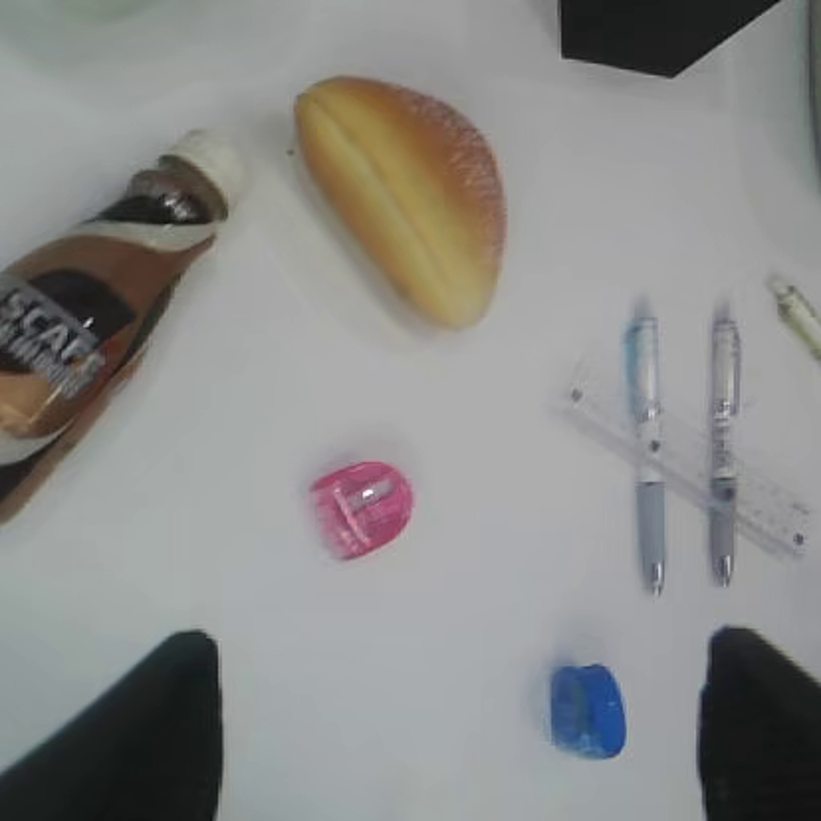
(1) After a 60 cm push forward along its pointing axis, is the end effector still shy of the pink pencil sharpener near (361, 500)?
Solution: No.
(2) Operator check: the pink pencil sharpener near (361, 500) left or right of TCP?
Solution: left
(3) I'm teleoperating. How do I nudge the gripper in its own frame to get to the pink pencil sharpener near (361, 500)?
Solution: 3.9 cm to the left; 9.5 cm down; 26.9 cm forward.
